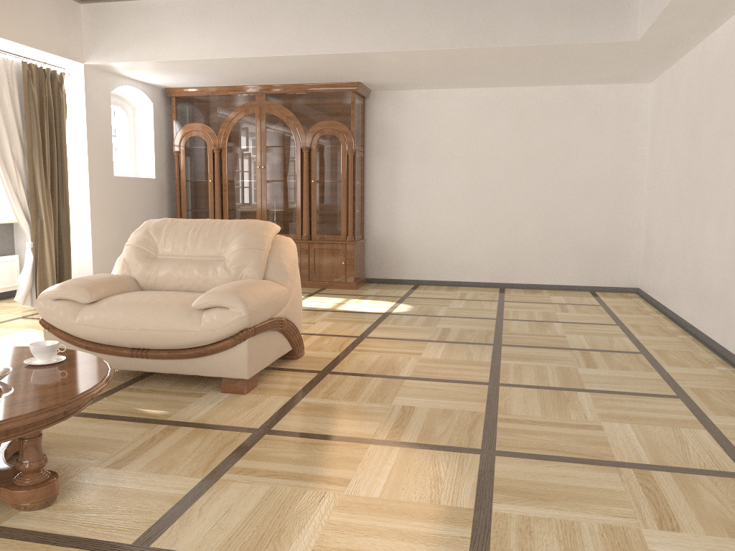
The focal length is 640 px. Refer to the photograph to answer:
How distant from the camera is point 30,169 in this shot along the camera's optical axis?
5649 millimetres

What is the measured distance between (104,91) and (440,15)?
3472mm

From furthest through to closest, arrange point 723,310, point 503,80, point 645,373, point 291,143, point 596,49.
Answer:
point 291,143, point 503,80, point 596,49, point 723,310, point 645,373

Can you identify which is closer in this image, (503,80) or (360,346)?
(360,346)

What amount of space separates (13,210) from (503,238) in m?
5.04

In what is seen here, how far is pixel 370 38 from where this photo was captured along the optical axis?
5509mm

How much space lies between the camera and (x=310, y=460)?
8.38 feet

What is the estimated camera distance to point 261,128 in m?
7.32

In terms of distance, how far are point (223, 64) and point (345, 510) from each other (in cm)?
502

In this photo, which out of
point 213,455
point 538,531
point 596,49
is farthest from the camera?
point 596,49

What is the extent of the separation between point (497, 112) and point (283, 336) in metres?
4.51

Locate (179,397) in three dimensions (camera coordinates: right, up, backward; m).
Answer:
(-0.98, -0.64, -3.33)

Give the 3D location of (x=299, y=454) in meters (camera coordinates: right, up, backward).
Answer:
(-0.28, -0.73, -2.61)

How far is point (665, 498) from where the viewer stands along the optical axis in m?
2.25

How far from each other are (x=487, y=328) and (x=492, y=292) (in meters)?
2.06

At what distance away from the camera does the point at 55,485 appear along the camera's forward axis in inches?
85.2

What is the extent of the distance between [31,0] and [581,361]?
210 inches

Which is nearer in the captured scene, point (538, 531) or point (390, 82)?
point (538, 531)

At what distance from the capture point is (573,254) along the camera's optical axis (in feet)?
23.9

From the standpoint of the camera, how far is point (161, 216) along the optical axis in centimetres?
760

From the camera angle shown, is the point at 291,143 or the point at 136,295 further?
the point at 291,143

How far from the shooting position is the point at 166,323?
3404 mm

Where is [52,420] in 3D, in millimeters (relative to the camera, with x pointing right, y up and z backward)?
(-1017, -466, -2053)
